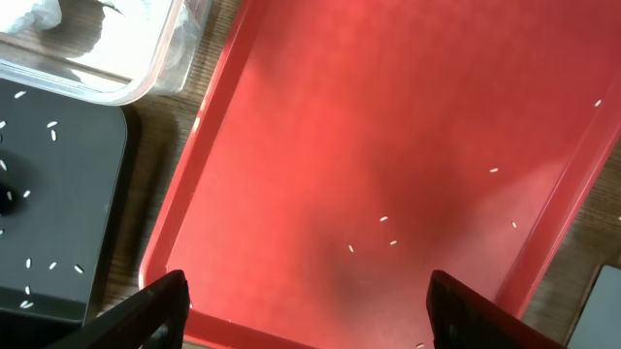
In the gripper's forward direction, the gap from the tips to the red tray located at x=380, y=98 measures 164 millimetres.
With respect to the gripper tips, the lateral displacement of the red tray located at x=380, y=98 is 52 millimetres right.
